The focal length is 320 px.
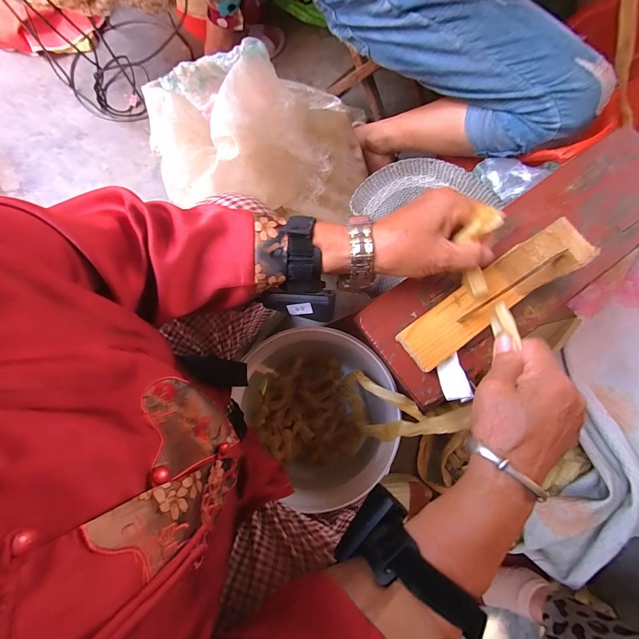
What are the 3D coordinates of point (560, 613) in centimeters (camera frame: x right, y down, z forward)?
(35.1, 42.8, 46.4)

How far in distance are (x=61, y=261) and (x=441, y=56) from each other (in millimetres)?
567

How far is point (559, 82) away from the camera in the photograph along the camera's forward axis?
43.8 cm

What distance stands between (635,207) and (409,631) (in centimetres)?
45.5

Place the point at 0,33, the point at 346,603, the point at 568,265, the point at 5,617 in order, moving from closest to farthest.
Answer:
the point at 5,617 < the point at 346,603 < the point at 568,265 < the point at 0,33

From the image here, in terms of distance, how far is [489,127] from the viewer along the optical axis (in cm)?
51.5

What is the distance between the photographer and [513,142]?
506 mm

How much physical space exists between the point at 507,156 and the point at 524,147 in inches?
1.19

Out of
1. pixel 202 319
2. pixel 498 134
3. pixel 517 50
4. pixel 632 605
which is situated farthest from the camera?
pixel 632 605

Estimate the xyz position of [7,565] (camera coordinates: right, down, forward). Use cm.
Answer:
(-13.6, 10.7, 13.9)

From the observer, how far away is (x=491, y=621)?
639 mm

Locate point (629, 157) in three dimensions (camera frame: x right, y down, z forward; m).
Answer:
(0.353, -0.185, 0.364)

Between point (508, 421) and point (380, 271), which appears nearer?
point (508, 421)

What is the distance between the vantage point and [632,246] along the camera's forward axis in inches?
13.25

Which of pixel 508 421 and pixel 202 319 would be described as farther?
pixel 202 319

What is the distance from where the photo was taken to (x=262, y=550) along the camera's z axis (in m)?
0.32

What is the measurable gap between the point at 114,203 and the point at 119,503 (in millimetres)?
231

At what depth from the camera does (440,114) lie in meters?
0.56

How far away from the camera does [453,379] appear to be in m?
0.30

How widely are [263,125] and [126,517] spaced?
0.46 meters

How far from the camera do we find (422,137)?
61.5cm

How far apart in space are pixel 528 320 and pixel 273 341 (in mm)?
340
